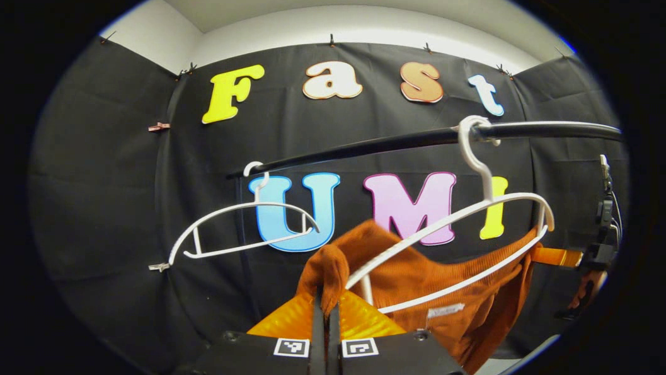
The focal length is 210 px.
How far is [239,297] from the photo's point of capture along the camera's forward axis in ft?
2.192

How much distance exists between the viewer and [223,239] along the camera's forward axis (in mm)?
679

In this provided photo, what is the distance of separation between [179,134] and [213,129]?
20.3 cm

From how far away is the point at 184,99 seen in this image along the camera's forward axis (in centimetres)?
70.7

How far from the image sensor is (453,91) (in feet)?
2.296

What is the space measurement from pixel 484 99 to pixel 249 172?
1.058 meters

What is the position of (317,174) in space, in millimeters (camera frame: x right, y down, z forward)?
(-52, -52, 688)

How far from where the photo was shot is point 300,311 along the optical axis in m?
0.094

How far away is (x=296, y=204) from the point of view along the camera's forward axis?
686 mm

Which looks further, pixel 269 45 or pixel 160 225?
pixel 269 45

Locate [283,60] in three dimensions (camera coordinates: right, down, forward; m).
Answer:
(-0.219, -0.668, 0.733)

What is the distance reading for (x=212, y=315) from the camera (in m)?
0.655

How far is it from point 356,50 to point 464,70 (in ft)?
1.883

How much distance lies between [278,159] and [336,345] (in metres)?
0.699

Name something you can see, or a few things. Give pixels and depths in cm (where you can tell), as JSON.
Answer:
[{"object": "black rail", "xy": [415, 140], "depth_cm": 18.9}, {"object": "white plastic hanger", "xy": [459, 240]}]

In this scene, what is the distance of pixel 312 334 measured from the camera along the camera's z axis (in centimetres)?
6.9

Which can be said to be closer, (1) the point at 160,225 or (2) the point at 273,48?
(1) the point at 160,225
